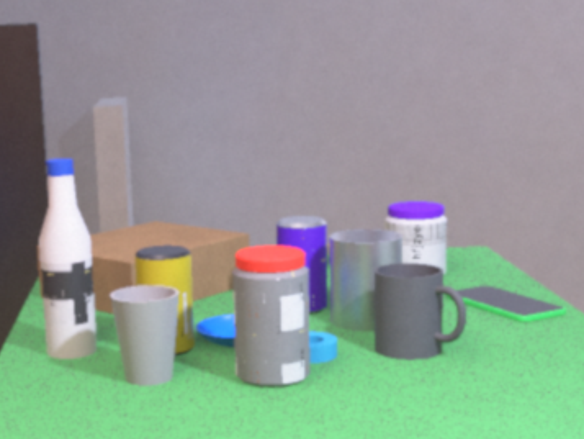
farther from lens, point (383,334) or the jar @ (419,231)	The jar @ (419,231)
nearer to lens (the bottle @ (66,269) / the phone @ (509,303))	The bottle
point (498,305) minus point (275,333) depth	0.3 metres
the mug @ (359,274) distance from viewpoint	1.4 metres
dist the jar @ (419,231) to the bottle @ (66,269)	0.6 metres
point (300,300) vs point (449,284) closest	Point (300,300)
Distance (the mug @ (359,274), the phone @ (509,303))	0.2 metres
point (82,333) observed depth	1.3 metres
